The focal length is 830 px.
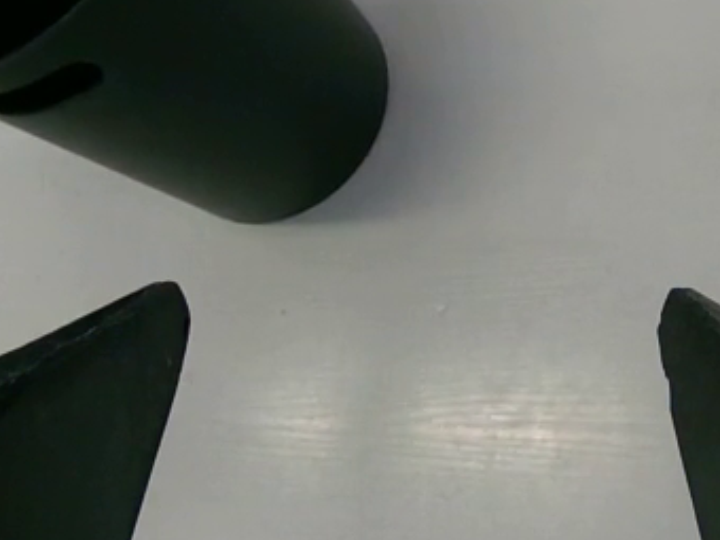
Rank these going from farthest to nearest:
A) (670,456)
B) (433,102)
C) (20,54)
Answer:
(433,102) → (670,456) → (20,54)

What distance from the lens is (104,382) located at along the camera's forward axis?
0.125 metres

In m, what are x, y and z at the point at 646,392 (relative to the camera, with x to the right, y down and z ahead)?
(0.155, 0.067, 0.442)

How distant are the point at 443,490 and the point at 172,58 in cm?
27.5

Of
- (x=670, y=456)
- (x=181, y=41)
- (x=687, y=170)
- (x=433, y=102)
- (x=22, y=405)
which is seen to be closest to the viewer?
(x=22, y=405)

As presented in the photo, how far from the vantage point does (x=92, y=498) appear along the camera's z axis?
0.123 m

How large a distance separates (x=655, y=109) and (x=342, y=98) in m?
0.188

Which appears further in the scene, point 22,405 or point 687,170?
point 687,170

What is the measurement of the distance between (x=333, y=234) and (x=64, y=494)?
438 millimetres

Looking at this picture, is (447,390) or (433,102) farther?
(433,102)

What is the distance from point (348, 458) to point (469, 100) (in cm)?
23.5

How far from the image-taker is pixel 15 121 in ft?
1.332

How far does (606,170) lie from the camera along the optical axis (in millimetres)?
480

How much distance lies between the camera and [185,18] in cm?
37.4

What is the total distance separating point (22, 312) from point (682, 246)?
0.475m

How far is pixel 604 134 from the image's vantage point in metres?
0.485

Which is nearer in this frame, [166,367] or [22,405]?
[22,405]

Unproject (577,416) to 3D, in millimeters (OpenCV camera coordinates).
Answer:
(120, 80, 456)

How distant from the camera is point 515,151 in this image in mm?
508

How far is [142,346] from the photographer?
0.456 ft

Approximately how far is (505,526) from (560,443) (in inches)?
2.12

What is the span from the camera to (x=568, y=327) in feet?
1.538

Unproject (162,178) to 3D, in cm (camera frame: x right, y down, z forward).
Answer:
(-11.2, -5.3, 48.6)
